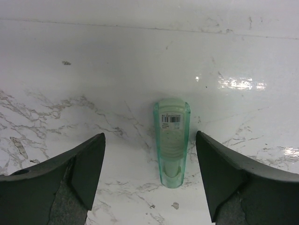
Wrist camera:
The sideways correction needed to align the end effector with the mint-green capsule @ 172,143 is 17 mm right.
